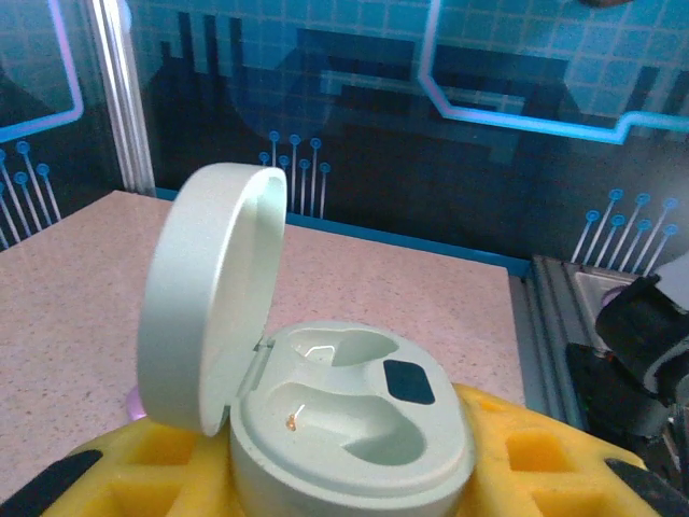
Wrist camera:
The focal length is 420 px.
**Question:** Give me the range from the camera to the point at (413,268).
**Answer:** roughly 62.7 centimetres

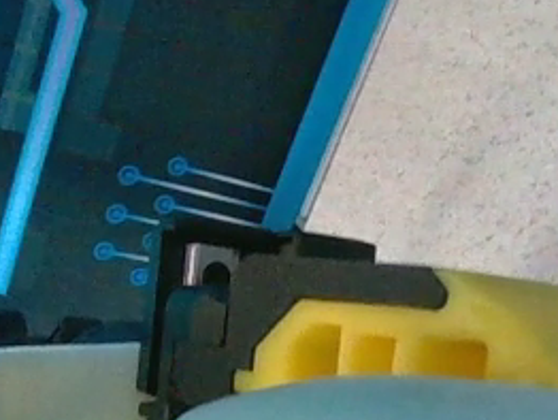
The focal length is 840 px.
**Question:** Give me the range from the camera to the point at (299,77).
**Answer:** roughly 76.1 centimetres

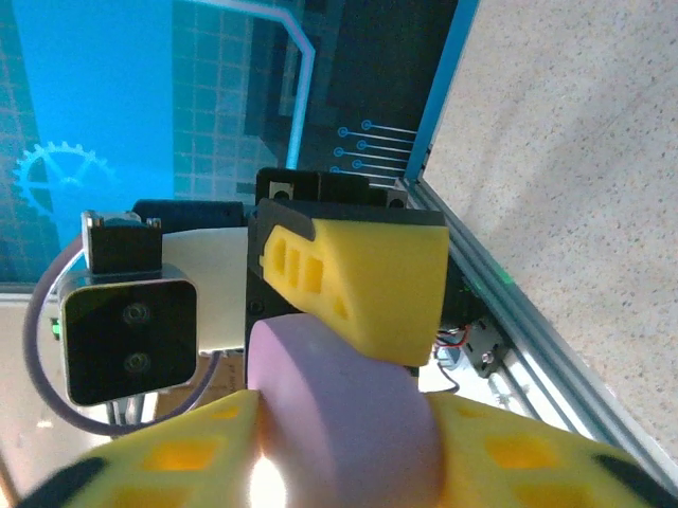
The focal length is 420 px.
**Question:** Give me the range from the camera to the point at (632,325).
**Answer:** roughly 33.8 centimetres

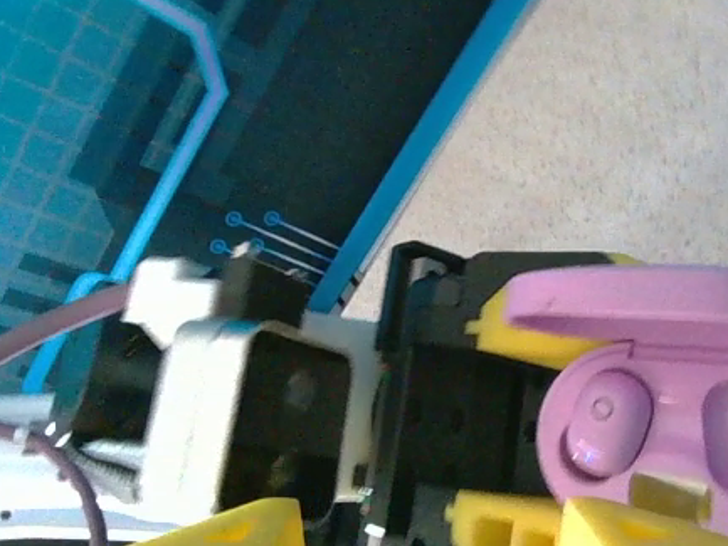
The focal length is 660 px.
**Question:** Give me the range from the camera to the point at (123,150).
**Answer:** roughly 67.0 centimetres

